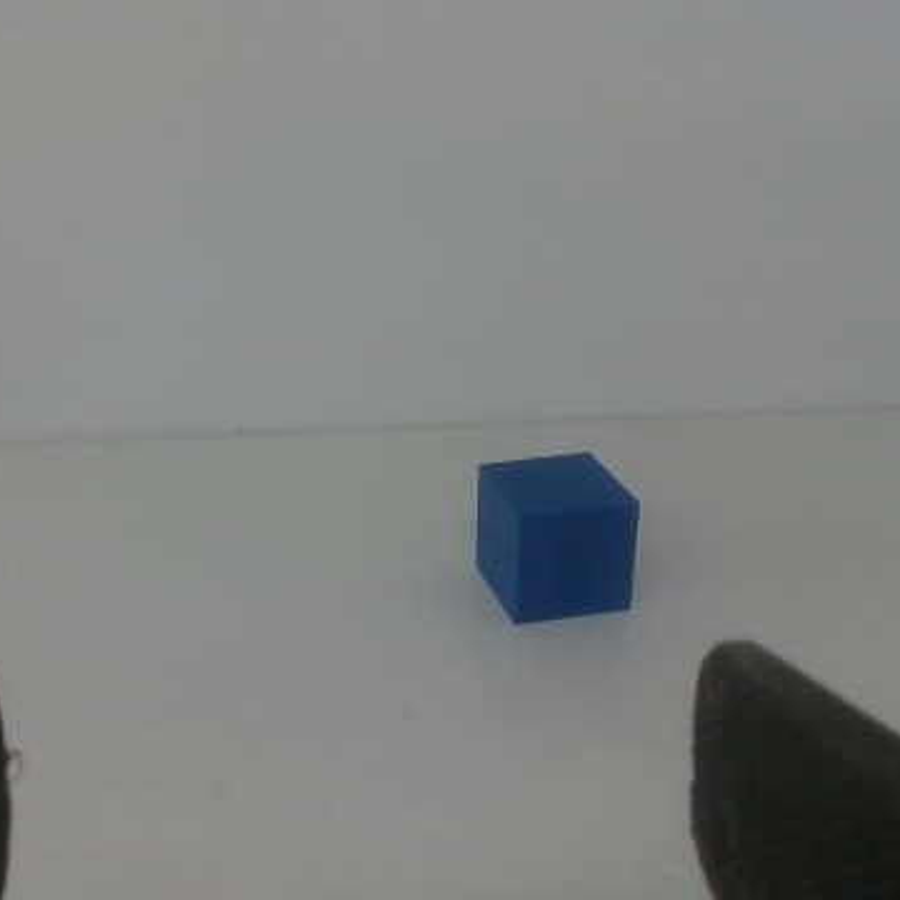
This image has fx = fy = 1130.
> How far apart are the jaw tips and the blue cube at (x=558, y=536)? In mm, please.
roughly 341 mm
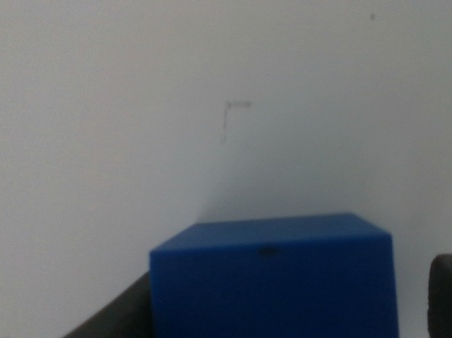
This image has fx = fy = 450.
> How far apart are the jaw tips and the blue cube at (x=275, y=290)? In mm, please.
roughly 26 mm
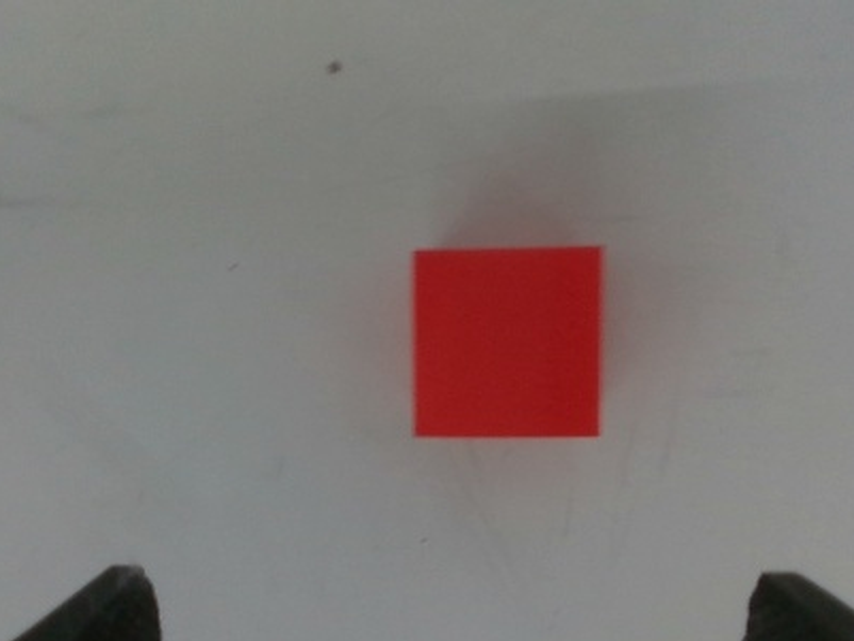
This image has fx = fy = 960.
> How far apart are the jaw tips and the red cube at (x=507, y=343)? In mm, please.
roughly 140 mm
